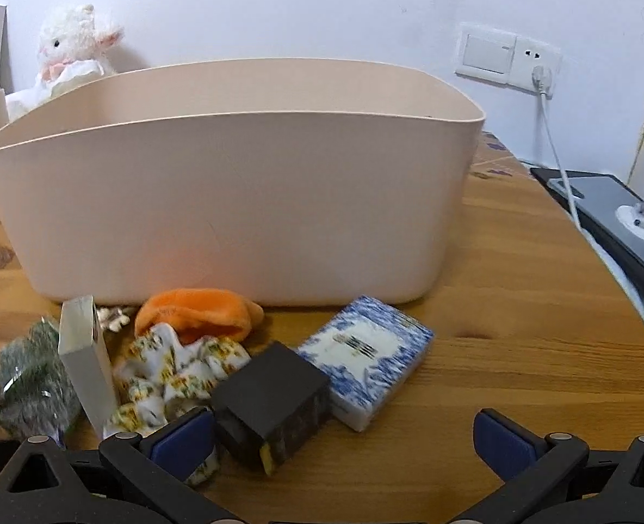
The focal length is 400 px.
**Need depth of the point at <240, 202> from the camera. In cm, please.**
Estimated at 18.5 centimetres.

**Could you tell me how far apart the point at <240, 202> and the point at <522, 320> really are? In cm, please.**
Roughly 18.5 centimetres.

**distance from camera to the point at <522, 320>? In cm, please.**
23.6 centimetres or so.

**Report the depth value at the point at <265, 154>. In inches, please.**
The depth is 6.6 inches.

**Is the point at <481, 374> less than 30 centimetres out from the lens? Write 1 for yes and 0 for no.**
1

